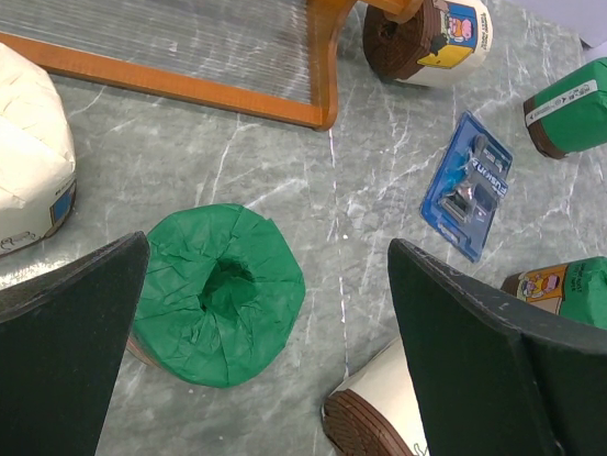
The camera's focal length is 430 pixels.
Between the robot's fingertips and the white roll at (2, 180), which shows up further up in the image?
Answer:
the white roll at (2, 180)
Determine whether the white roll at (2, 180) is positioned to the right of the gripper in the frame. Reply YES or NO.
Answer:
NO
